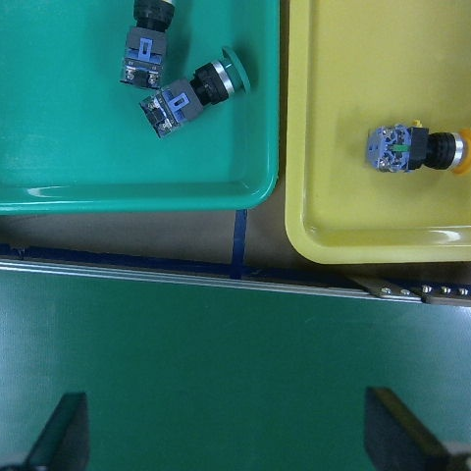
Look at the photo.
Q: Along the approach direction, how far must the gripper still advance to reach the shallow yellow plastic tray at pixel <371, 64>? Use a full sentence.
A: To be level with the shallow yellow plastic tray at pixel <371, 64>, the gripper must still advance 22.7 centimeters.
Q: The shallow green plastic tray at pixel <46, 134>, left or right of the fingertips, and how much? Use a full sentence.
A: For the fingers to line up with the shallow green plastic tray at pixel <46, 134>, the hand should shift 12.5 centimeters to the left.
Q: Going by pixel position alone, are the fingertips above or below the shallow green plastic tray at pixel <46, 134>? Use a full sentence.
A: The fingertips appear below the shallow green plastic tray at pixel <46, 134> in the 2D image.
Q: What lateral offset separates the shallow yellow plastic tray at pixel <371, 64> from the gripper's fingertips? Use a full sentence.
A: The lateral shift required before the jaws line up with the shallow yellow plastic tray at pixel <371, 64> is 13.4 centimeters to the right.
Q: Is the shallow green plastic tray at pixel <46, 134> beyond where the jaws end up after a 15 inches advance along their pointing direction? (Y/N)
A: N
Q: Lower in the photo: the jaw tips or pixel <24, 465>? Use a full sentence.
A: Pixel <24, 465> is lower in the photo.
